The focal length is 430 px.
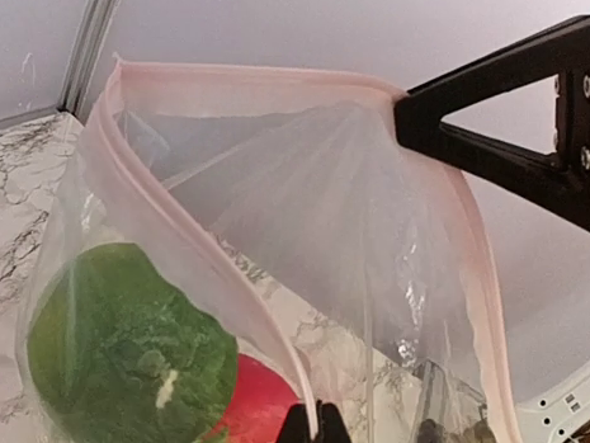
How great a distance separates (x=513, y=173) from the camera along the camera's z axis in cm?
12.3

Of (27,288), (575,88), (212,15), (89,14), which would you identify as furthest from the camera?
(89,14)

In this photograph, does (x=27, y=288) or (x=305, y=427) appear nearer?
(x=305, y=427)

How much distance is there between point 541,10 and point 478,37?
83mm

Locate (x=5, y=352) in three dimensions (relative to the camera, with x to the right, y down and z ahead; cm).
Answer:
(-26.5, 12.3, 32.2)

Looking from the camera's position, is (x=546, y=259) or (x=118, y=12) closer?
(x=546, y=259)

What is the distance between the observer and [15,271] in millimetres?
388

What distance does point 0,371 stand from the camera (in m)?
0.307

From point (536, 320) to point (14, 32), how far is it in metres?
0.838

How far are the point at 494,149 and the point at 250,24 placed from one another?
1.552 feet

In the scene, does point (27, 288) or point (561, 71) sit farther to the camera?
point (27, 288)

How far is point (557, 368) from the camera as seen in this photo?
1.800ft

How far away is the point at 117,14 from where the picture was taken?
1.909 feet

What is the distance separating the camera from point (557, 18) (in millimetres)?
384

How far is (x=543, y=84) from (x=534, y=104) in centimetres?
2.6

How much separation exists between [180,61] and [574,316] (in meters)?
0.672

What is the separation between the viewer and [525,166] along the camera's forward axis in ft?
0.393

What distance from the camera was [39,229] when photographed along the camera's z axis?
1.457 ft

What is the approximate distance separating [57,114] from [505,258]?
2.316ft

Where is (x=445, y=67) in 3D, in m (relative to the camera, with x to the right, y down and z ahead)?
(0.175, -0.177, 0.455)

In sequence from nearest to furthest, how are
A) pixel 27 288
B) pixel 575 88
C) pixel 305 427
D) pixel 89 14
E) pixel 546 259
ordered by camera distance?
1. pixel 305 427
2. pixel 575 88
3. pixel 27 288
4. pixel 546 259
5. pixel 89 14

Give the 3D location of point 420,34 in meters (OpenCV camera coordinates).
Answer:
(0.145, -0.215, 0.450)

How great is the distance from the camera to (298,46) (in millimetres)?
508
